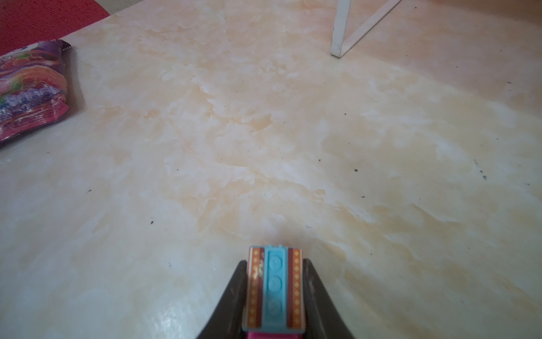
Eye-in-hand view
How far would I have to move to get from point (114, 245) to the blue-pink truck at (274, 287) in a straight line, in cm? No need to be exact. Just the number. 12
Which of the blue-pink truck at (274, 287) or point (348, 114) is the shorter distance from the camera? blue-pink truck at (274, 287)
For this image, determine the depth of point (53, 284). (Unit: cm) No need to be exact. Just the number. 12
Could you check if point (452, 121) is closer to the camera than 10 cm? No
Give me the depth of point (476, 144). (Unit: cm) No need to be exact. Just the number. 14
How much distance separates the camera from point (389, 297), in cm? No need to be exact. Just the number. 10
